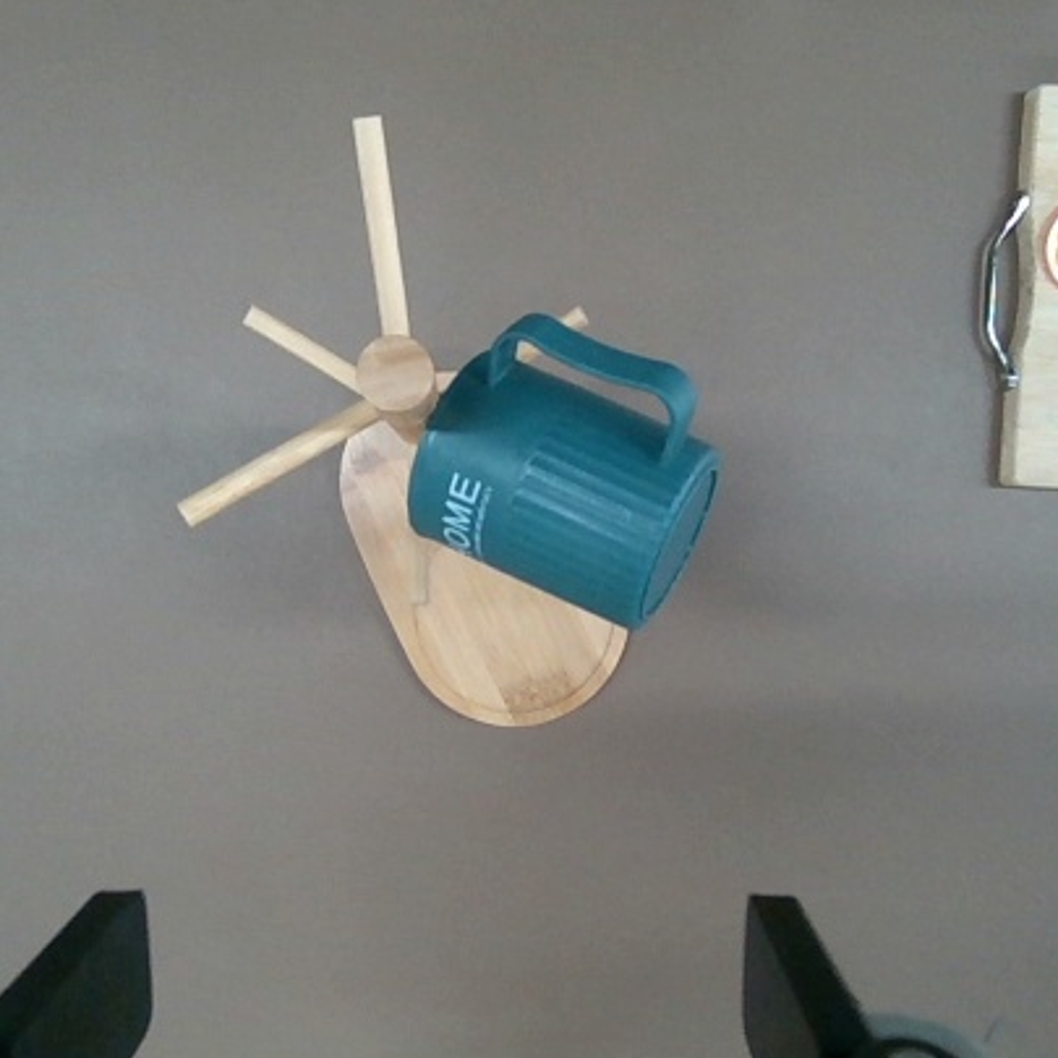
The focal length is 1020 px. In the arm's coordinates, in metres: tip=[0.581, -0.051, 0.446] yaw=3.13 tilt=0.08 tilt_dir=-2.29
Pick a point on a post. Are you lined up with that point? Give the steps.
Post: pixel (395, 372)
Going straight down, the gripper lands at: (455, 658)
Error right in the image ≈ -0.016 m
Error up in the image ≈ 0.122 m
Image right, in the arm's axes = (cos(yaw), sin(yaw)) = (cos(3.13), sin(3.13)) = (-1.000, 0.012)
Image up, in the arm's axes = (-sin(yaw), cos(yaw)) = (-0.012, -1.000)
Move = error right × image right + error up × image up = -0.016 × (-1.000, 0.012) + 0.122 × (-0.012, -1.000) = (0.015, -0.122) m
Target = tip + move = (0.581, -0.051) + (0.015, -0.122) = (0.596, -0.173) m
Length of the move = √(0.015² + (-0.122)²) = 0.123 m
Lined up (within 0.02 m)? 0.123 ≥ 0.02, so no
